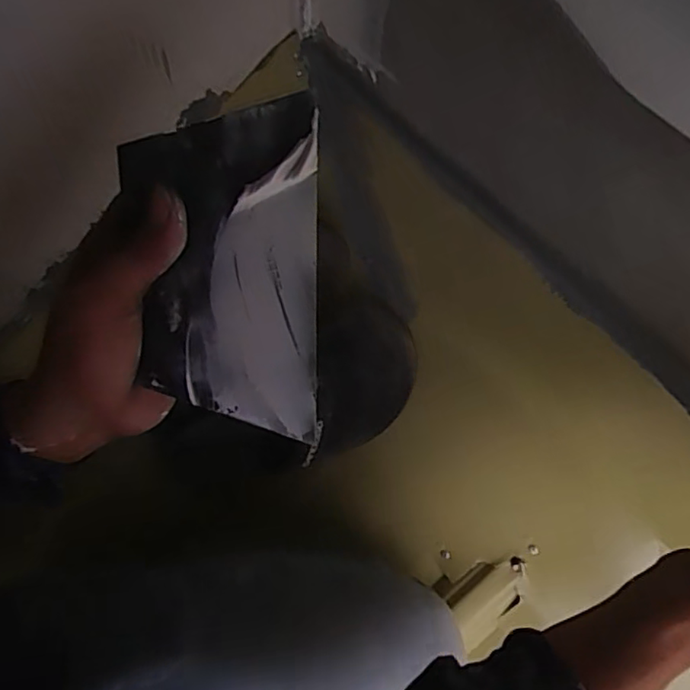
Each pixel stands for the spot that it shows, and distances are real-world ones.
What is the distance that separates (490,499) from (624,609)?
0.830 feet

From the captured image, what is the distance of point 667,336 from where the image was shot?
14.20 inches

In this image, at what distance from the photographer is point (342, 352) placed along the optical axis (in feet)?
1.779

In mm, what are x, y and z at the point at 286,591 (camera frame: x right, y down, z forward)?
(-48, 201, 484)

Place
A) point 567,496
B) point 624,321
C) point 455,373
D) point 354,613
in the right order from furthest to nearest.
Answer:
point 455,373 → point 567,496 → point 354,613 → point 624,321

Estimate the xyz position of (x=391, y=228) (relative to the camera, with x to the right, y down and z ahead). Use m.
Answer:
(0.042, -0.105, 0.535)

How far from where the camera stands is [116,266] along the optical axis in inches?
10.40

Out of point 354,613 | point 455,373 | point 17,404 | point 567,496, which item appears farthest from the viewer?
point 455,373

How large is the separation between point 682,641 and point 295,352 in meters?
0.215

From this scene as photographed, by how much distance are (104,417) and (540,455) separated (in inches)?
15.08

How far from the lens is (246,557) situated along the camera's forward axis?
1.678ft

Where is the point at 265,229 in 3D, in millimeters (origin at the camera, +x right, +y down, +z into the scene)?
(-35, -51, 262)

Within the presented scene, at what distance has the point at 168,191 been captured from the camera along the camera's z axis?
265 millimetres

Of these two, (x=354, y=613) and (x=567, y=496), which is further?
(x=567, y=496)

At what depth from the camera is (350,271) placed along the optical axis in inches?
22.90

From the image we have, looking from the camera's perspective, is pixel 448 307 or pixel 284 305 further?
pixel 448 307

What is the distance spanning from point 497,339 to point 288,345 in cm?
31.7

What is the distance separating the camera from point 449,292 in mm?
543

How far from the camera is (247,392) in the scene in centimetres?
27.9

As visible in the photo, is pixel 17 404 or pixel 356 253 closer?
pixel 17 404

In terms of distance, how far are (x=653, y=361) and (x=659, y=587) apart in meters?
0.156

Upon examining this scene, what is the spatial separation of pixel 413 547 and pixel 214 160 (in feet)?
1.386

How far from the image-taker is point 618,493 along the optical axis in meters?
0.489
